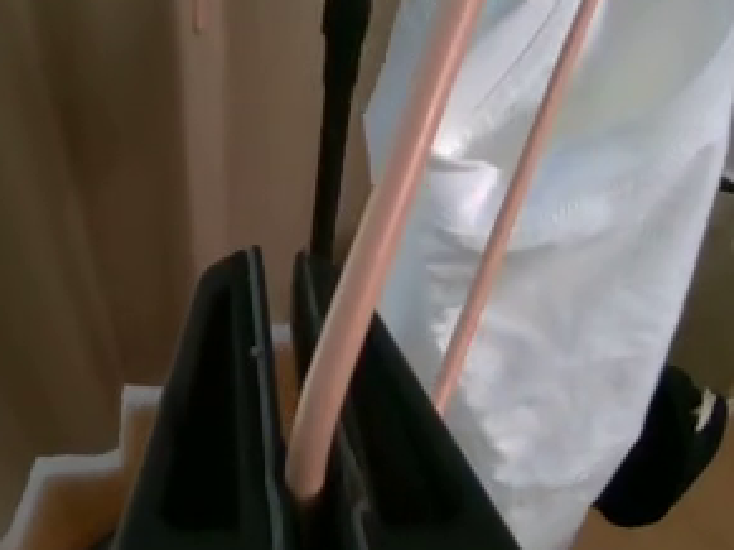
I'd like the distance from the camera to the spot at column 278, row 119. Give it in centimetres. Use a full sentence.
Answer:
From the lens, the spot at column 278, row 119 is about 99.7 centimeters away.
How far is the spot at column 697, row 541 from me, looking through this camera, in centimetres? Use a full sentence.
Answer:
The spot at column 697, row 541 is at a depth of 126.6 centimeters.
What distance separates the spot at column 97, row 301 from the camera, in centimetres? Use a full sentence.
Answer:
The spot at column 97, row 301 sits 103.5 centimeters from the camera.
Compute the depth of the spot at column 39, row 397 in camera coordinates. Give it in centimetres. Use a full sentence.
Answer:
The range from the camera to the spot at column 39, row 397 is 102.4 centimeters.
